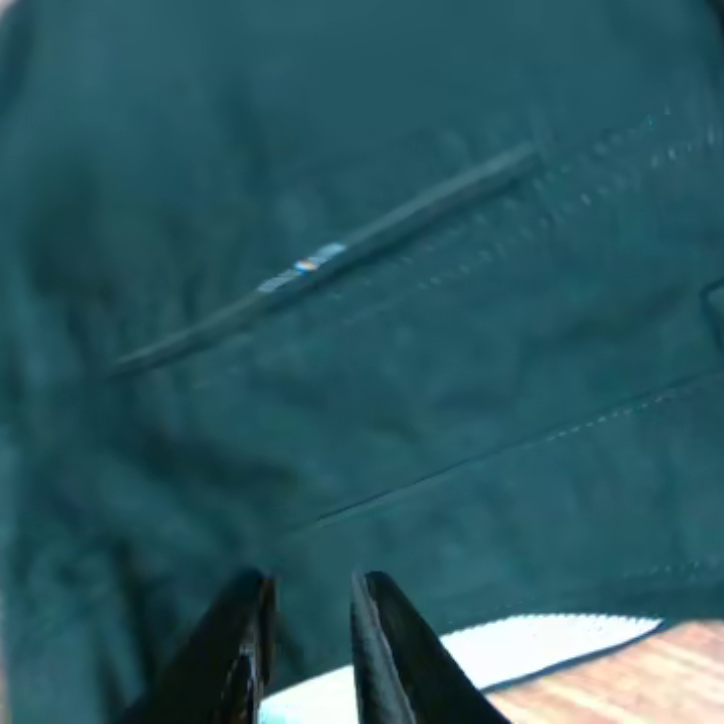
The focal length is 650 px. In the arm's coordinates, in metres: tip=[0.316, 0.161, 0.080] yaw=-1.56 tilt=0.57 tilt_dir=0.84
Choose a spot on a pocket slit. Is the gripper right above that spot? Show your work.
Pocket slit: at (338, 264)
Where the gripper would land: (453, 477)
Gap right in the picture ≈ -0.034 m
Gap up in the picture ≈ 0.057 m
Picture right, in the arm's axes = (cos(yaw), sin(yaw)) = (cos(-1.56), sin(-1.56)) = (0.011, -1.000)
Picture up, in the arm's axes = (-sin(yaw), cos(yaw)) = (1.000, 0.011)
Move = gap right · picture right + gap up · picture up = -0.034 · (0.011, -1.000) + 0.057 · (1.000, 0.011) = (0.057, 0.035) m
New position = tip + move = (0.316, 0.161) + (0.057, 0.035) = (0.373, 0.196) m
Length of the move = √(0.057² + 0.035²) = 0.067 m
Lined up (within 0.02 m)? 0.067 ≥ 0.02, so no
